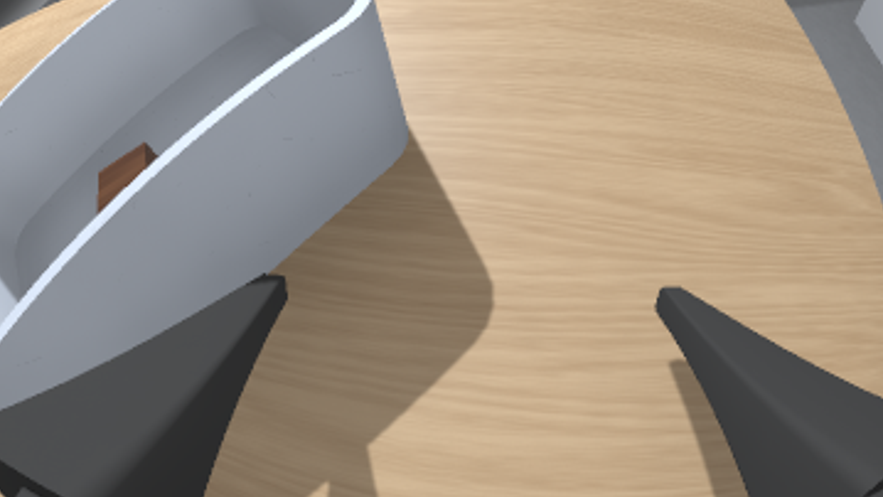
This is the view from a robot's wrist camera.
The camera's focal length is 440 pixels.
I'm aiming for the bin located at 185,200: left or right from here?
left
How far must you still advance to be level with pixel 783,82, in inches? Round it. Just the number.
3
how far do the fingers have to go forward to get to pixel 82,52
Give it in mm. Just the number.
67
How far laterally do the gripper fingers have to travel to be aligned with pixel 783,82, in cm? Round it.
14 to the right
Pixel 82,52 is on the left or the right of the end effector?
left
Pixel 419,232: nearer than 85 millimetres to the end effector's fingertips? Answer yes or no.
Yes
